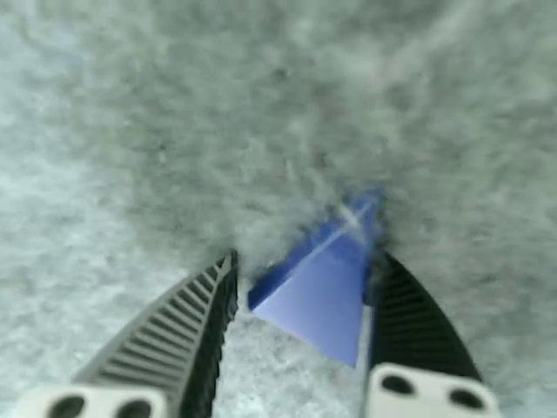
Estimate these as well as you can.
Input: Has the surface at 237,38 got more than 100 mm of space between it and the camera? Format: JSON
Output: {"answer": false}
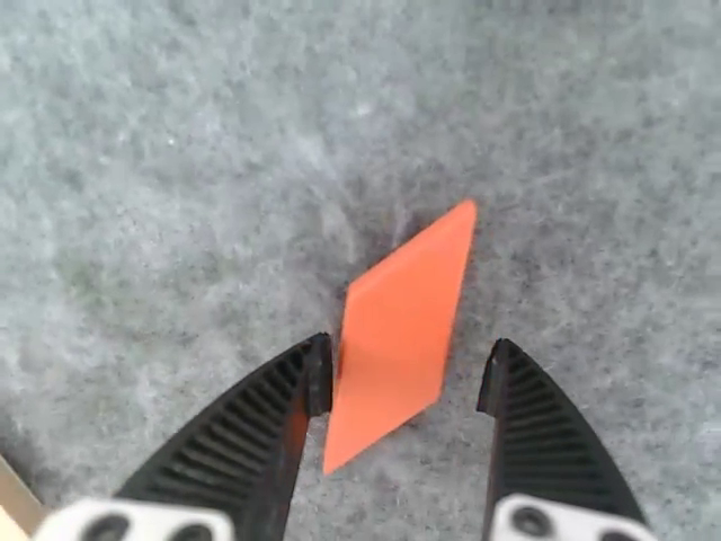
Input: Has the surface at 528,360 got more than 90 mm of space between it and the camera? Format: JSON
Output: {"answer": true}
